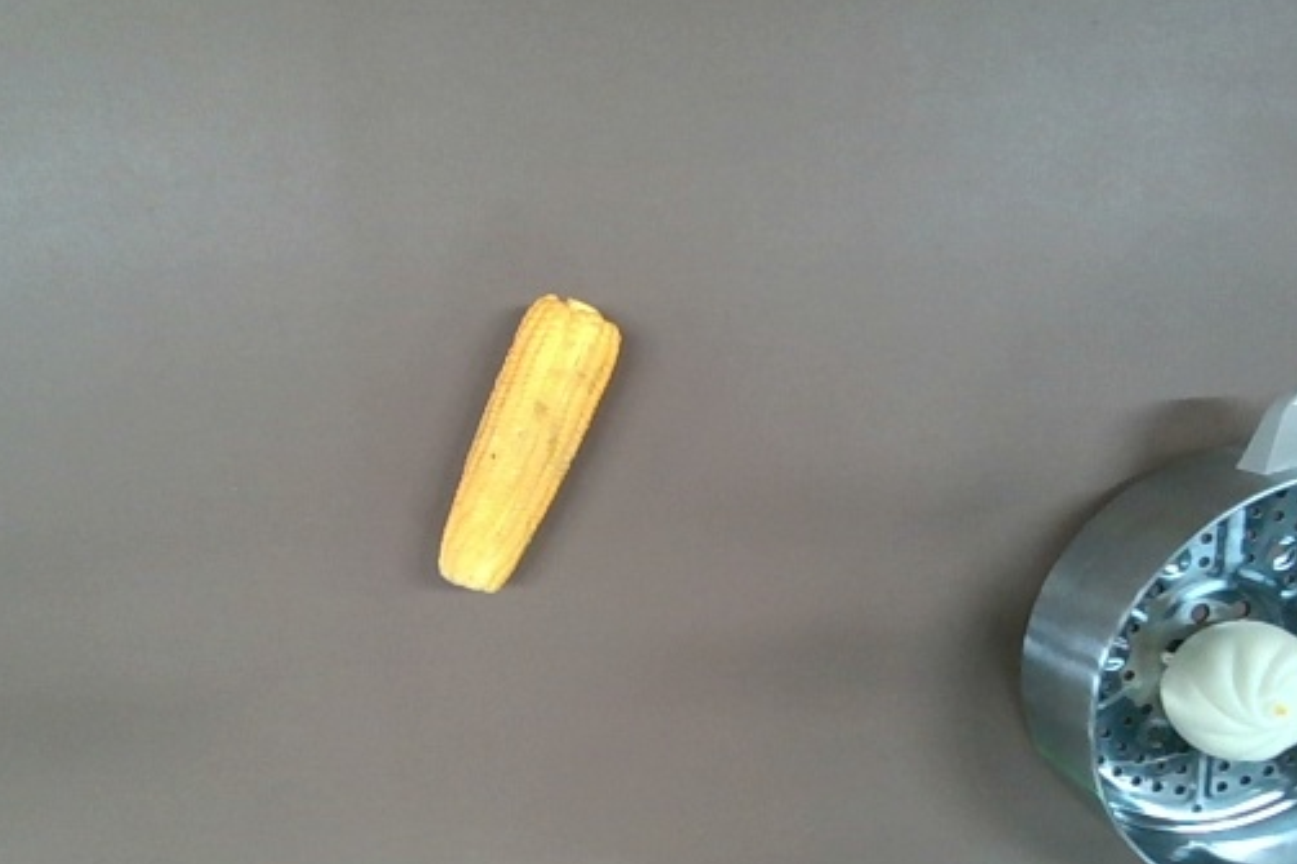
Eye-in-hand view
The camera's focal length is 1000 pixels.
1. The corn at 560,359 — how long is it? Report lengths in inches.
6
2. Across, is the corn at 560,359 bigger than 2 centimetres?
yes
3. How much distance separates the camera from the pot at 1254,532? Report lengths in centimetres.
56
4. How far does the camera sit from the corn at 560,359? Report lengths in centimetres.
48
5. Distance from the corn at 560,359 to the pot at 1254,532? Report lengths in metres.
0.41
